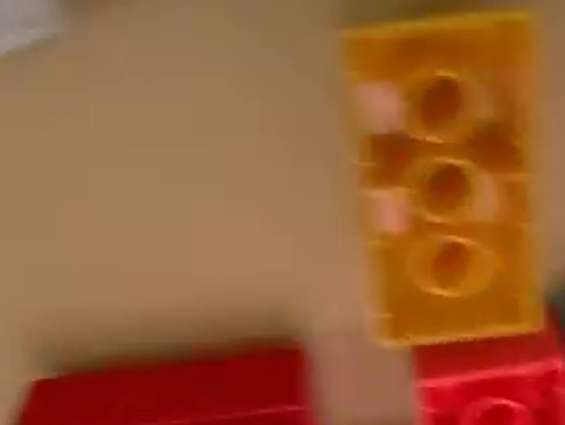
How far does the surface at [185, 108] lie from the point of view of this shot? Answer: About 0.171 m.
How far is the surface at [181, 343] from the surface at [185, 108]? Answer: About 0.059 m.
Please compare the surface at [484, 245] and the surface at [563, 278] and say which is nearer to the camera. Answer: The surface at [484, 245].
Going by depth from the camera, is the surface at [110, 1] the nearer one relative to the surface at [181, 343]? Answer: Yes.
